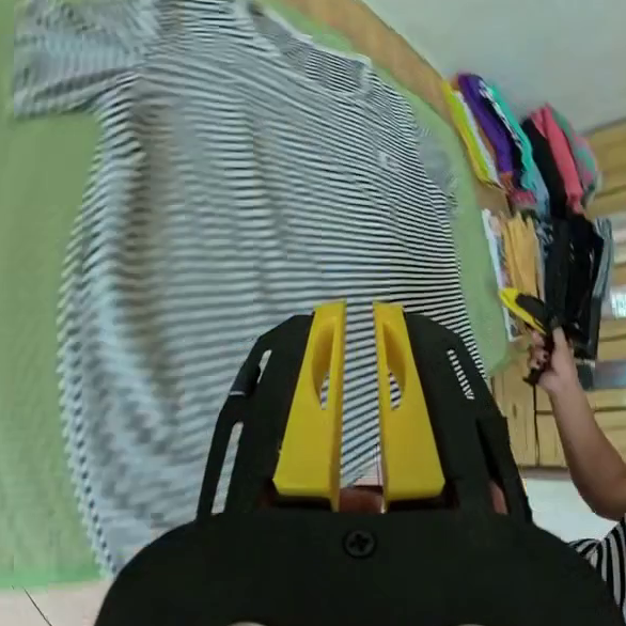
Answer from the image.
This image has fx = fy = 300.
**The surface at x=301, y=564 vs the surface at x=111, y=354: is the first one nearer the camera? Write 1 for yes and 0 for no.**
1

**If I'm looking through this camera, how far away is the surface at x=540, y=499, in centimetres? Use a full sentence.**
Seen from the camera, the surface at x=540, y=499 lies at a depth of 111 centimeters.

**From the camera's point of view, which is nearer: the surface at x=100, y=240 or the surface at x=369, y=46? Use a full sentence.**
Of the two, the surface at x=100, y=240 and the surface at x=369, y=46, the one nearest the camera is the surface at x=100, y=240.

**Quick one: depth of the surface at x=460, y=423, in centimetres? Use a full sentence.**
In this image, the depth of the surface at x=460, y=423 is roughly 7 centimeters.

**What distance is the surface at x=252, y=252 from the camera at, in centimetres? Tell me briefly.**
The surface at x=252, y=252 sits 25 centimeters from the camera.

**How far would I have to move to get from the surface at x=252, y=252 to the surface at x=111, y=354 in a straight line, in centimetres? Use a full sentence.**
The direct distance between the surface at x=252, y=252 and the surface at x=111, y=354 works out to 13 centimeters.

**Let me check the distance from the surface at x=100, y=240 to the surface at x=301, y=564. I need it in centimetres. Use a full sentence.**
A straight line from the surface at x=100, y=240 to the surface at x=301, y=564 would be 21 centimeters long.

**How far is the surface at x=460, y=423 away from the surface at x=369, y=46, in centimetres? Reply in plain English.**
Straight-line distance, the surface at x=460, y=423 to the surface at x=369, y=46: 66 centimeters.

